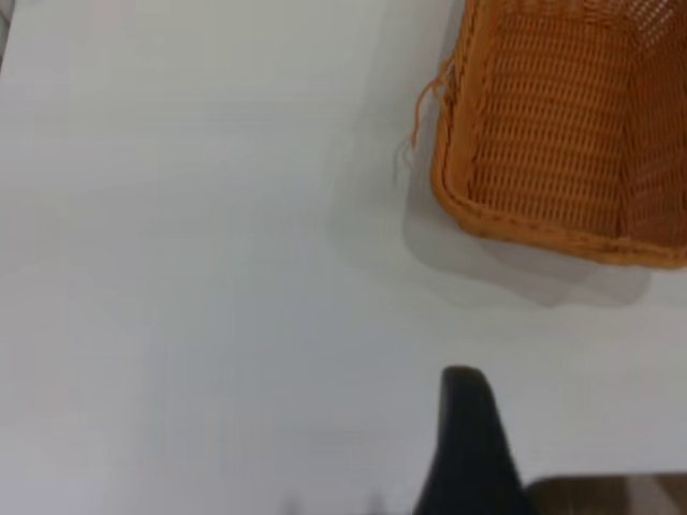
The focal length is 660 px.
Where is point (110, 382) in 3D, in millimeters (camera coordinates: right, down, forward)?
(-181, 88, 498)

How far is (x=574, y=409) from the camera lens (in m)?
0.500

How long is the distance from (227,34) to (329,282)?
0.260m

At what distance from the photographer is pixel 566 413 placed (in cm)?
49.8

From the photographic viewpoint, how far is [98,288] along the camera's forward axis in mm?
524

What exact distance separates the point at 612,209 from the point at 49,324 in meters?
0.464

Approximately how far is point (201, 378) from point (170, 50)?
1.000 ft

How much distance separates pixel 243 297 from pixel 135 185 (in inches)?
5.41

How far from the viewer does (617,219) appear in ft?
1.816

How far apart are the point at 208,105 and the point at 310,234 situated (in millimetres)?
154

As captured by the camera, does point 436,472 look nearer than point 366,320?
Yes

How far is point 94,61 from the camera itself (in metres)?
0.599

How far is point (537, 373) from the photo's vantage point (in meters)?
0.508

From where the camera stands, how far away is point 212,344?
1.673 ft

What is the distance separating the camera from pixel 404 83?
597mm

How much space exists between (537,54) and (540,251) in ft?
0.640

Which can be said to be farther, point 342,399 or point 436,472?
point 342,399

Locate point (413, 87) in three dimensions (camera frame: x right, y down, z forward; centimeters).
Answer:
(5.7, -16.1, 59.5)

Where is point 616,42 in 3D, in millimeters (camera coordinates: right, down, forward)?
(246, -207, 615)

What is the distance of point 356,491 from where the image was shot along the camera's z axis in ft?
1.550
